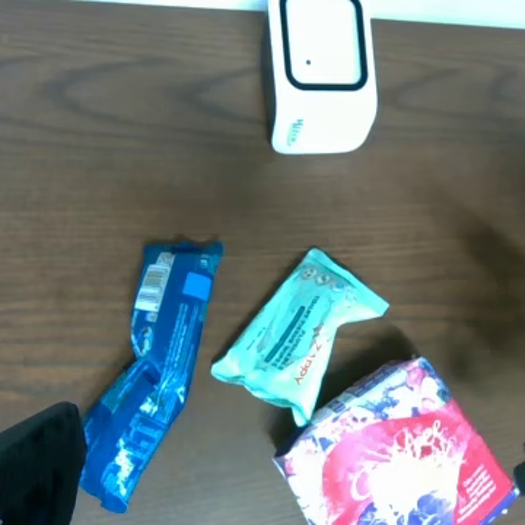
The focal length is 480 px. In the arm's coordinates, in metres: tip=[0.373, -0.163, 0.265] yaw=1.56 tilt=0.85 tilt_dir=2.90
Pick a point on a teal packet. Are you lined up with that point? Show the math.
Teal packet: pixel (276, 362)
Going straight down, the gripper lands at: (208, 440)
Error right in the image ~ 0.042 m
Error up in the image ~ 0.054 m
Image right, in the arm's axes = (cos(yaw), sin(yaw)) = (cos(1.56), sin(1.56)) = (0.011, 1.000)
Image up, in the arm's axes = (-sin(yaw), cos(yaw)) = (-1.000, 0.011)
Move = error right * image right + error up * image up = 0.042 * (0.011, 1.000) + 0.054 * (-1.000, 0.011) = (-0.054, 0.043) m
Goal = tip + move = (0.373, -0.163) + (-0.054, 0.043) = (0.319, -0.120) m
Length of the move = sqrt((-0.054)**2 + 0.043**2) = 0.069 m
Lined up (within 0.02 m)? 0.069 >= 0.02, so no
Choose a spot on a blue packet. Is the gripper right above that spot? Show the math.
Blue packet: pixel (130, 420)
Going straight down, the gripper lands at: (208, 440)
Error right in the image ~ -0.053 m
Error up in the image ~ 0.011 m
Image right, in the arm's axes = (cos(yaw), sin(yaw)) = (cos(1.56), sin(1.56)) = (0.011, 1.000)
Image up, in the arm's axes = (-sin(yaw), cos(yaw)) = (-1.000, 0.011)
Move = error right * image right + error up * image up = -0.053 * (0.011, 1.000) + 0.011 * (-1.000, 0.011) = (-0.012, -0.053) m
Goal = tip + move = (0.373, -0.163) + (-0.012, -0.053) = (0.361, -0.216) m
Length of the move = sqrt((-0.012)**2 + (-0.053)**2) = 0.054 m
Lined up (within 0.02 m)? 0.054 >= 0.02, so no
